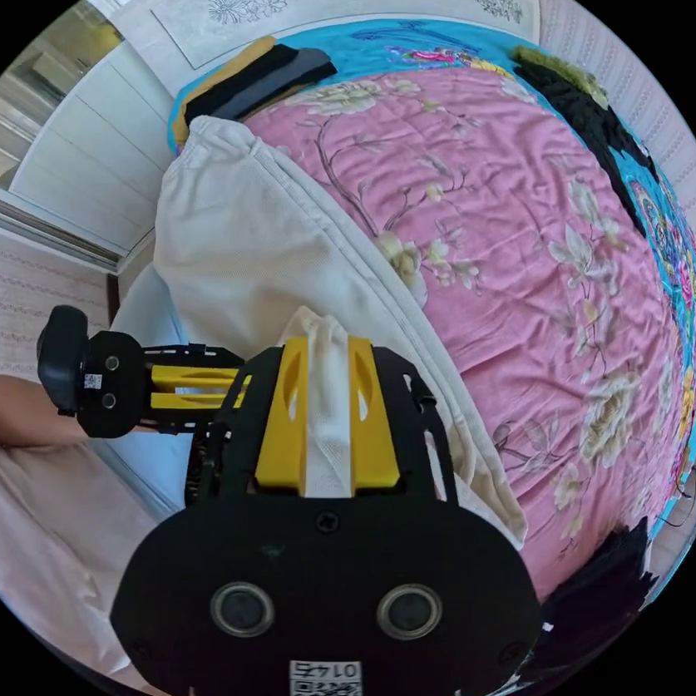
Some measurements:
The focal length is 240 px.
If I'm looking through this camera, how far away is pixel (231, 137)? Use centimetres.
21.9 centimeters

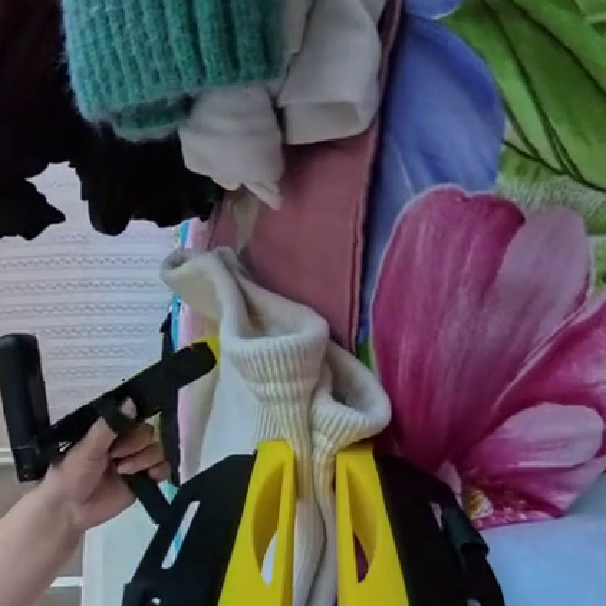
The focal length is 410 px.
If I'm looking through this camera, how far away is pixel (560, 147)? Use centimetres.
11.2 centimeters

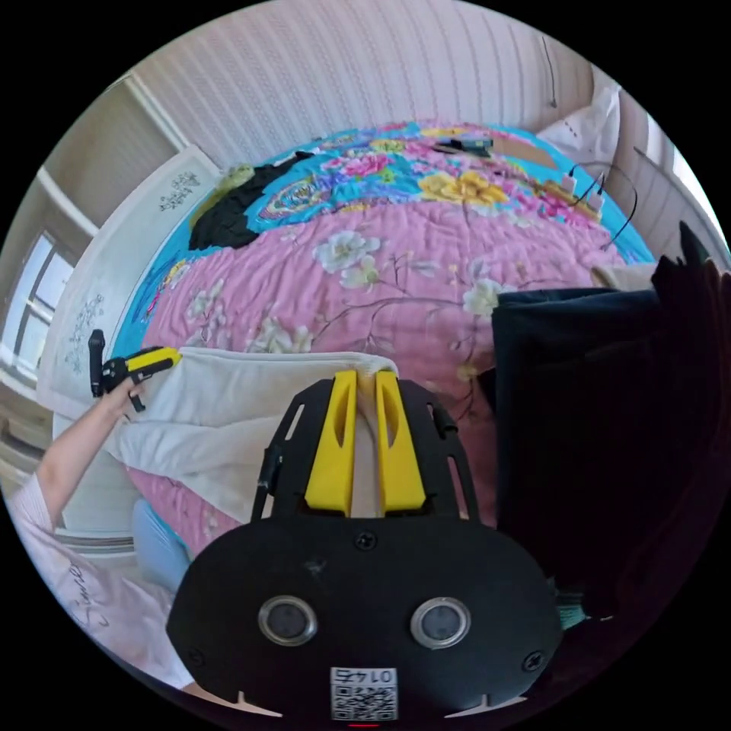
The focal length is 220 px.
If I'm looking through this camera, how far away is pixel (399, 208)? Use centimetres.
39.5 centimeters

